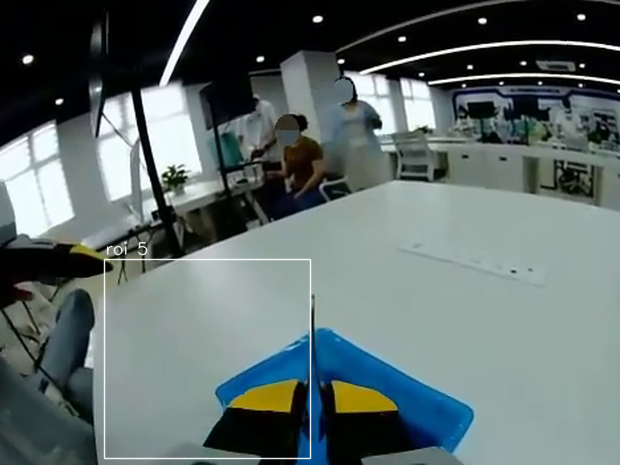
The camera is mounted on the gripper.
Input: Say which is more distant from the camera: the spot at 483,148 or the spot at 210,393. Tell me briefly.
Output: The spot at 483,148, by depth.
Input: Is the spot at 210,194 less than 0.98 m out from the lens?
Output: No
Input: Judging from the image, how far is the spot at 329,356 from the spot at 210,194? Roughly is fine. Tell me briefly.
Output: ~2.0 m
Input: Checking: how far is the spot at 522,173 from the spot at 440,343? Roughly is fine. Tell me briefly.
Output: 2.4 m
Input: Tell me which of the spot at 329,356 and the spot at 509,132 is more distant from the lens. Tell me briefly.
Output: The spot at 509,132, by depth.
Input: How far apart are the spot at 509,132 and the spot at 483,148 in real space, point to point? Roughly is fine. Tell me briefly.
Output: ~3.2 m
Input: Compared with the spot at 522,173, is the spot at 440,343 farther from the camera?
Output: No
